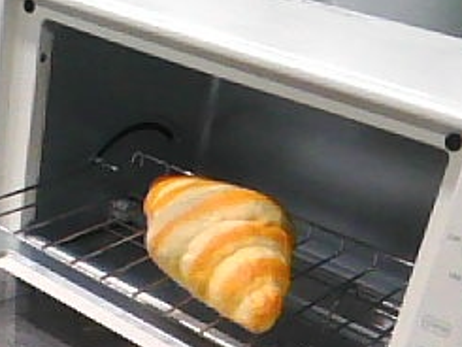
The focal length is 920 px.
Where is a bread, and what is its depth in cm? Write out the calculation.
Location: (217, 236)
Endpoints: (191, 292), (251, 191)
Apparent size = √((251 - 191)² + (292 - 191)²) = 117 px
Real size ≈ 6.6 cm
Depth = focal length · real size / apparent size = 920 · 6.6 / 117 = 51.9 cm
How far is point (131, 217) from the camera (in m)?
0.664
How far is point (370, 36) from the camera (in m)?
0.548
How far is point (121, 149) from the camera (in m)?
0.662
